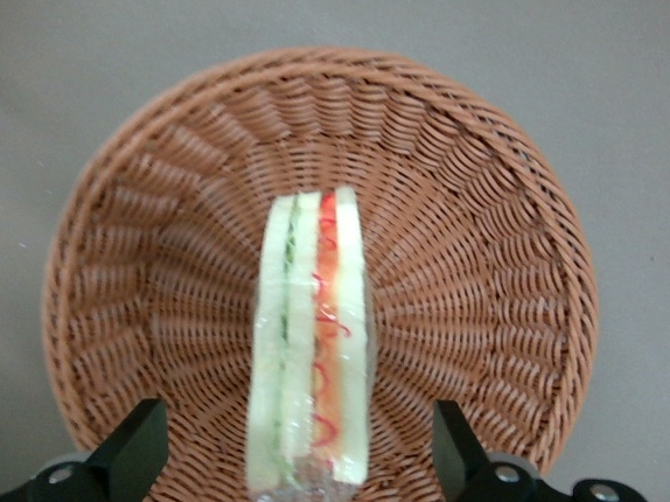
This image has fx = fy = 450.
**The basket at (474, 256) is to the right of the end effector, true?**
Yes.

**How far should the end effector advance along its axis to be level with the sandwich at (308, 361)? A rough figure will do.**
2 cm.

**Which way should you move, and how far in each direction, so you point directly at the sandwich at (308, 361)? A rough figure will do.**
Right: 0 cm and up: 1 cm.

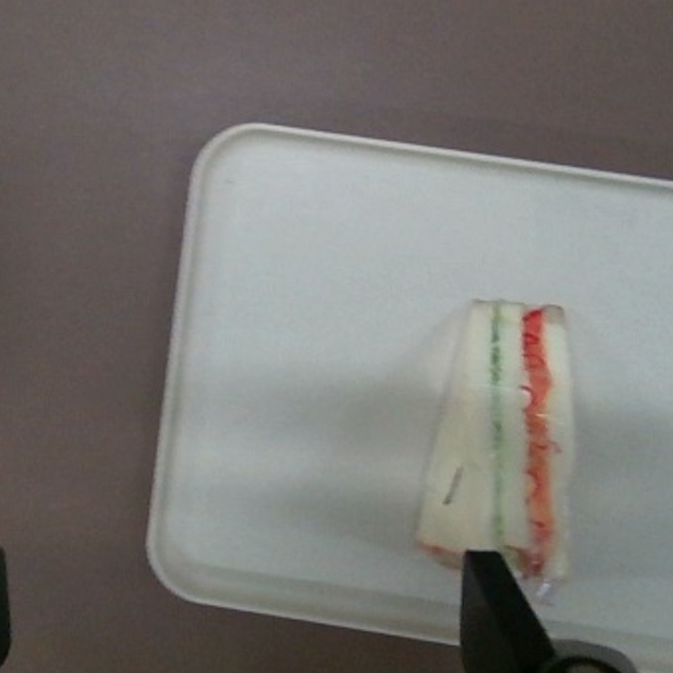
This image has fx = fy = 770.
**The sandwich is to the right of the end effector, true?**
Yes.

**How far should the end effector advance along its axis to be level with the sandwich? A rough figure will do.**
25 cm.

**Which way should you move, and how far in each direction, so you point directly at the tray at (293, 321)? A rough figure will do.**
Right: 1 cm and up: 0 cm.

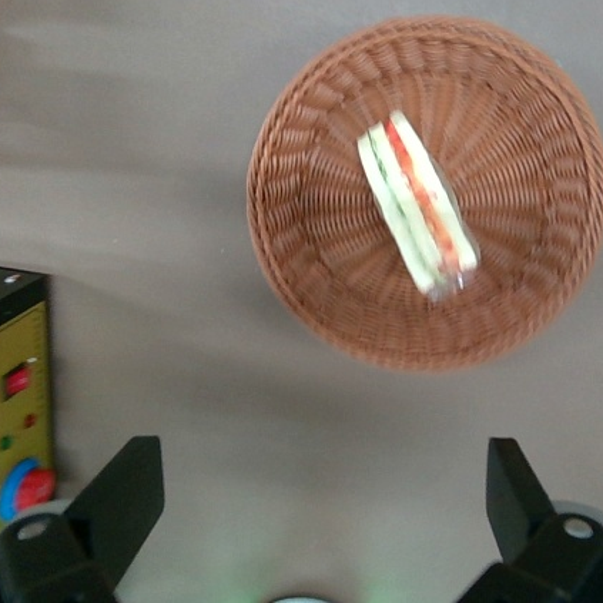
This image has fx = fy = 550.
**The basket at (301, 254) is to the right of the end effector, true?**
No.

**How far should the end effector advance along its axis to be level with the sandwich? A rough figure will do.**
26 cm.

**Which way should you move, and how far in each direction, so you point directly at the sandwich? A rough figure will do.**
Right: 5 cm and up: 5 cm.

